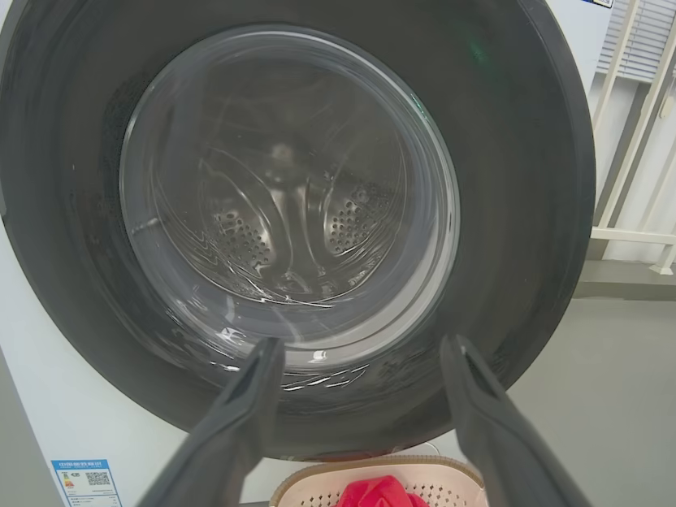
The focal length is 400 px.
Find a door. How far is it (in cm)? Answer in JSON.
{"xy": [517, 204], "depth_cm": 32.0}
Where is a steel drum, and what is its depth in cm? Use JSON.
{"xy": [280, 211], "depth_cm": 42.5}
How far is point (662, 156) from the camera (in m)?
1.299
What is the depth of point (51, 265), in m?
0.342
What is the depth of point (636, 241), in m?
1.431
